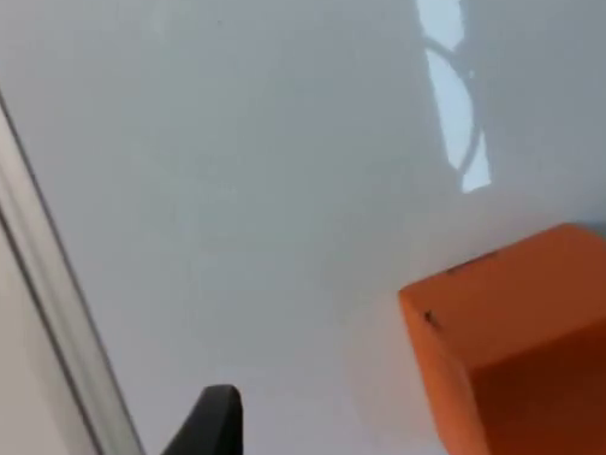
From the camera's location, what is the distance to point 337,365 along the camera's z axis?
0.682ft

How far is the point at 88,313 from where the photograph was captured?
0.194 m

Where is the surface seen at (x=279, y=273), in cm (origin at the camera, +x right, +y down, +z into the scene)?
(-0.6, 1.3, 19.9)

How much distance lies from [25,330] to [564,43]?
16.2 centimetres

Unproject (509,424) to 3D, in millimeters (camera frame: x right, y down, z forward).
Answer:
(44, 42, 161)

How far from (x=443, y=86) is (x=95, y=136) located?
0.298 ft

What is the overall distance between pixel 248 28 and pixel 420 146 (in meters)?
0.055

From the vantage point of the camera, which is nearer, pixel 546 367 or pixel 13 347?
pixel 546 367

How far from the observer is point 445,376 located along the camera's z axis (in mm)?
179

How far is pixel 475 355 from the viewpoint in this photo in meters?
0.162

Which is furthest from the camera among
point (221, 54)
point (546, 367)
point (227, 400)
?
point (221, 54)

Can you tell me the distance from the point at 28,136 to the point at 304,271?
7.9cm

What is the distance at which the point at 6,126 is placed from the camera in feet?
0.593

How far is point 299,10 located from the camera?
0.186 meters

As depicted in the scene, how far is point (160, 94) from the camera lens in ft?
0.605

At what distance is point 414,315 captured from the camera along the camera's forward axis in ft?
0.639

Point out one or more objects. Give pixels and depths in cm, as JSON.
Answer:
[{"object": "cube", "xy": [546, 364], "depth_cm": 16.0}]

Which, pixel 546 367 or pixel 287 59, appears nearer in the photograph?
pixel 546 367
